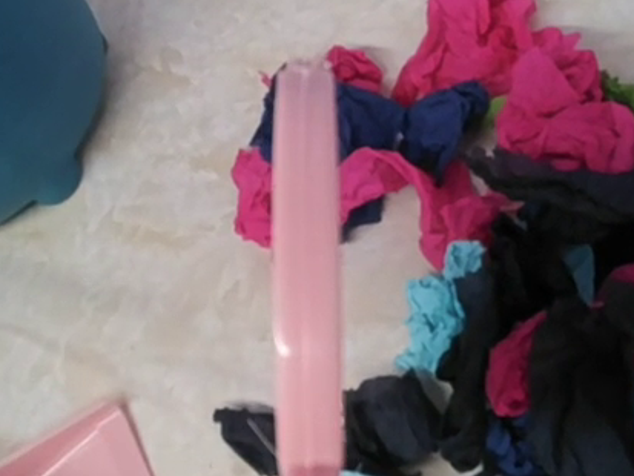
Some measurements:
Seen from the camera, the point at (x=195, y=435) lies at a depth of 0.366 metres.
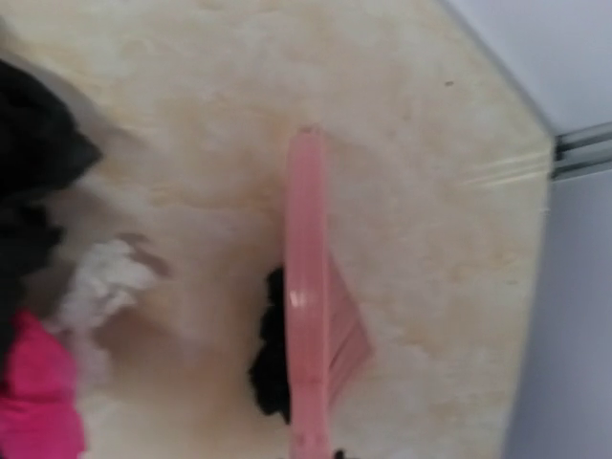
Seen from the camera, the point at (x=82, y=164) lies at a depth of 0.148 metres.
